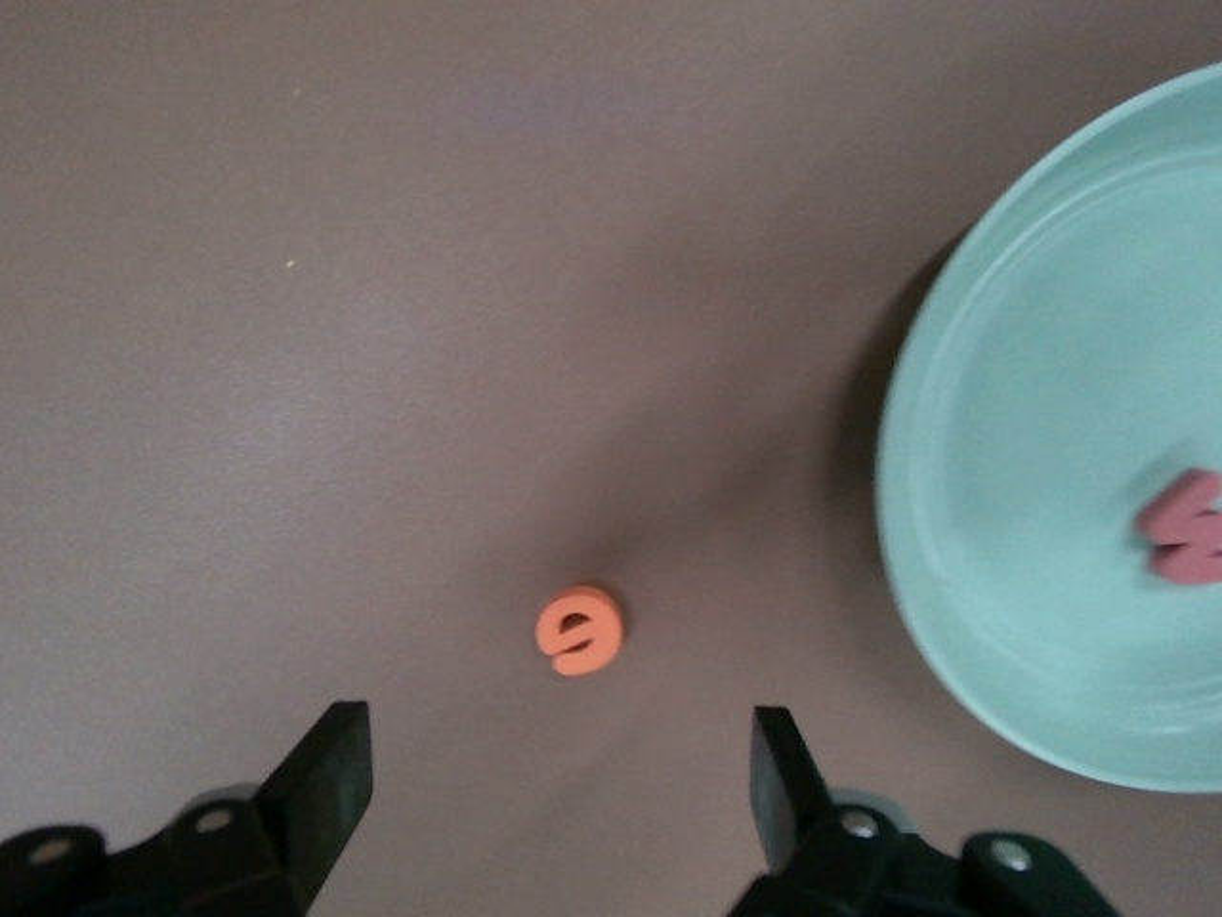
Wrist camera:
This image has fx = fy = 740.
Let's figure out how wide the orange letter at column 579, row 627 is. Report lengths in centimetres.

2.7

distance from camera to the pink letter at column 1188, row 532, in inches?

8.4

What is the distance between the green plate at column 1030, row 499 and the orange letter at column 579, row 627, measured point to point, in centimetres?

13.9

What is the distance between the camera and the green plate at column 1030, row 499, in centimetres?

21.6

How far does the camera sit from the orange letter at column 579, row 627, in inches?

8.8

